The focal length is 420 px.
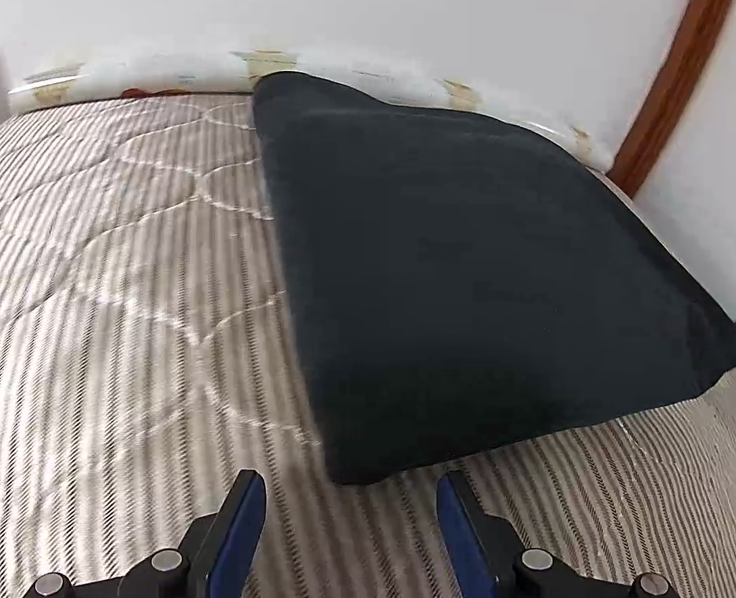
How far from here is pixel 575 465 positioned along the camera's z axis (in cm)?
19.5

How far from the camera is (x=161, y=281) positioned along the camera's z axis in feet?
0.683

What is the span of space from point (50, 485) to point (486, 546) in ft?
0.535

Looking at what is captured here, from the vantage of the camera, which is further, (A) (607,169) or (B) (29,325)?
(A) (607,169)

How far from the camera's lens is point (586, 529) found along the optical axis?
0.556ft

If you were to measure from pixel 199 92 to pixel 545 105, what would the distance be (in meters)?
0.520

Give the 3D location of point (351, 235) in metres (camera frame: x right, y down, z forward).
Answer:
(-0.007, -0.029, 0.187)

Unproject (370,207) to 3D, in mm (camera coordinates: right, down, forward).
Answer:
(1, -45, 203)

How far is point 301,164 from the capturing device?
0.734 feet

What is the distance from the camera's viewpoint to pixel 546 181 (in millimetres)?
266

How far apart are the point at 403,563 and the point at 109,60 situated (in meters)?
0.559

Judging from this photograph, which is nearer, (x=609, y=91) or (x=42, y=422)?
(x=42, y=422)

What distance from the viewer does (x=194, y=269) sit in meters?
0.219

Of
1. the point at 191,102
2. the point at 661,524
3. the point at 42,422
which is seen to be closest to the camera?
the point at 42,422

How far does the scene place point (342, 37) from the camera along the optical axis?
18.17 inches

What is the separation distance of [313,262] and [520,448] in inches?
5.44

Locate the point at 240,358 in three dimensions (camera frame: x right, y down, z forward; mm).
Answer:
(-60, 27, 186)

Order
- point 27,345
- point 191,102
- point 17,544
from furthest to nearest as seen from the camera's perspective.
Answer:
point 191,102, point 27,345, point 17,544

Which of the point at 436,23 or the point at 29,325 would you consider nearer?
the point at 29,325

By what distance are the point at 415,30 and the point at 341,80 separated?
134 mm

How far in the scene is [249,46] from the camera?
435mm

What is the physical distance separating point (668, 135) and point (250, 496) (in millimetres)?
859

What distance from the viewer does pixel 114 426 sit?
14.7 cm
